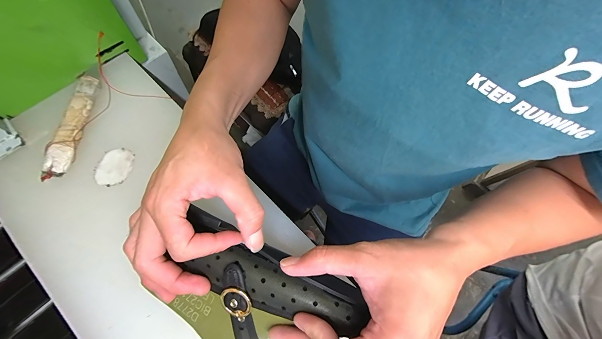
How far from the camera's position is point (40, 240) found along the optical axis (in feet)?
0.958

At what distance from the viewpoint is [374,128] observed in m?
0.267

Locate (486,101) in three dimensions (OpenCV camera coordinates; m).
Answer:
(0.138, -0.051, 0.193)

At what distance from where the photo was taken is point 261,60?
0.320 meters

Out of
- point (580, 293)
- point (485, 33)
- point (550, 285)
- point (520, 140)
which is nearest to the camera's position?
point (485, 33)

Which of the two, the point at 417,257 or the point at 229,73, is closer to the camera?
the point at 417,257

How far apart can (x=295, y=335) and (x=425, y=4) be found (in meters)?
0.267

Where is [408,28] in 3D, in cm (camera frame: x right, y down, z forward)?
(8.1, -10.6, 19.6)

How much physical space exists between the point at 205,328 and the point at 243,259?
0.075 metres

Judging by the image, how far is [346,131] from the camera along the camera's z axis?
0.292 metres

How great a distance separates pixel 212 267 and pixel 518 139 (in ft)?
0.919

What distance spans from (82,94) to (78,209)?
15.5 cm

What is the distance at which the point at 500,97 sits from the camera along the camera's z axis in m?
0.186

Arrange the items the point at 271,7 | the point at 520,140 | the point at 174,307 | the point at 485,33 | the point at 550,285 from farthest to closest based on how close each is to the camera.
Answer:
the point at 550,285, the point at 271,7, the point at 174,307, the point at 520,140, the point at 485,33

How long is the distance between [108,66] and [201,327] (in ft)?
1.251

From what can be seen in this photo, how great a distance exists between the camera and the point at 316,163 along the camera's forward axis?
0.387 meters

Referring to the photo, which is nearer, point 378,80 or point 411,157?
point 378,80

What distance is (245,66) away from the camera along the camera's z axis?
0.959 ft

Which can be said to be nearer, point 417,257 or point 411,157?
point 417,257

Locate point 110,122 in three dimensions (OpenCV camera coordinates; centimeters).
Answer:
(-25.6, -6.3, 34.8)

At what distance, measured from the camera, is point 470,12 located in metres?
0.167

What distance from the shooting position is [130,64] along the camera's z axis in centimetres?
40.0

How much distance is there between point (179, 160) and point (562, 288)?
60.9 cm
